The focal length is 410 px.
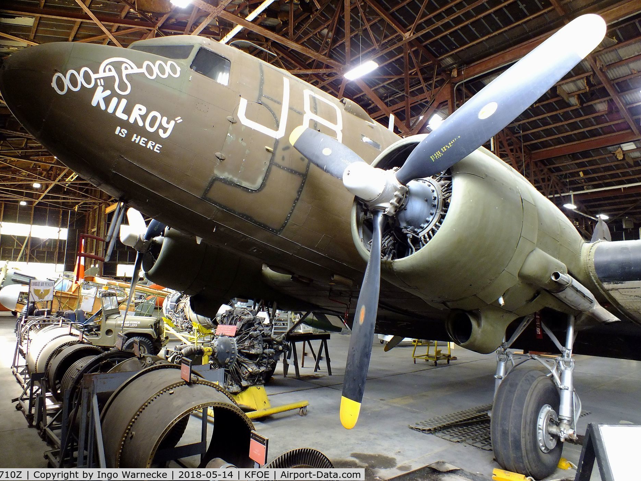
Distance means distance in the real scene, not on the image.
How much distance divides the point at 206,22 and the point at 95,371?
9002 millimetres

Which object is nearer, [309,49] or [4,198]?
[309,49]

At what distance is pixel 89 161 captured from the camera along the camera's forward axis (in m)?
4.01

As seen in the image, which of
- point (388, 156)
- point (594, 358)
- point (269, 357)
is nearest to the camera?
point (388, 156)

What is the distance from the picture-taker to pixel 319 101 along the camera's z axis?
5.48 metres

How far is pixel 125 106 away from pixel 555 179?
23.5m

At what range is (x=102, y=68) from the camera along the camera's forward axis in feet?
12.9

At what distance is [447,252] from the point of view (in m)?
3.99

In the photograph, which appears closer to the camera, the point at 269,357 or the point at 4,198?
the point at 269,357

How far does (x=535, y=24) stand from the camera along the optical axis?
11.4 m

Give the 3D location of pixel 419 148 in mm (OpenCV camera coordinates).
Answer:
(994, -922, 4092)

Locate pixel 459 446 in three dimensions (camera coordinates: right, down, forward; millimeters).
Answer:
(1888, 2791, 5561)

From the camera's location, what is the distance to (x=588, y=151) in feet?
64.0

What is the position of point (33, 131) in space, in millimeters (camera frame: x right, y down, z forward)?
(-2818, -1074, 3996)

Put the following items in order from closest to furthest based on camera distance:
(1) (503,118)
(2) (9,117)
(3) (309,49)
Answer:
(1) (503,118) < (3) (309,49) < (2) (9,117)

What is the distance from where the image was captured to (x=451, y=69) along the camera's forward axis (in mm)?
13446

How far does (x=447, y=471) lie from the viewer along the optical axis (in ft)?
15.2

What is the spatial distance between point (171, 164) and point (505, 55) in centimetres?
1119

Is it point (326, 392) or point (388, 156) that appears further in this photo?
point (326, 392)

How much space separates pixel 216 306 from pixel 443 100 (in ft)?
32.8

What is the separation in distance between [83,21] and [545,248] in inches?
532

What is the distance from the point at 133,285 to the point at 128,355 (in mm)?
2194

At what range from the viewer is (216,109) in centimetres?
438
